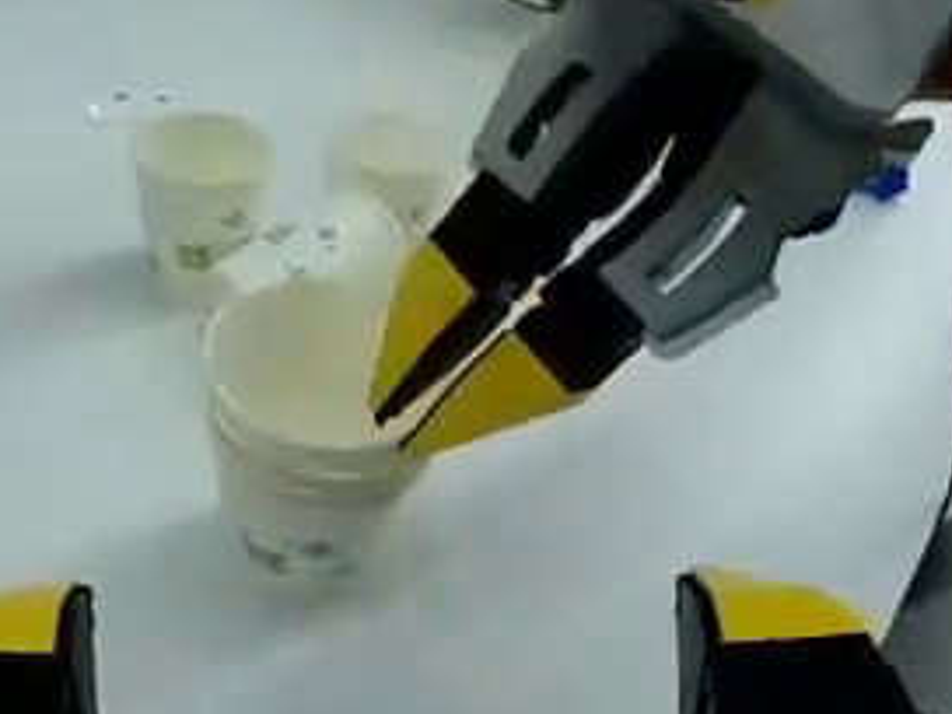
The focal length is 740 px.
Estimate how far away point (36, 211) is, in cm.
43.3
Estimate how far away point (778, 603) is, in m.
0.085
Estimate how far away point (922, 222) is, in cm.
71.2
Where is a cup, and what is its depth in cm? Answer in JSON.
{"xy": [201, 159], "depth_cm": 36.8}
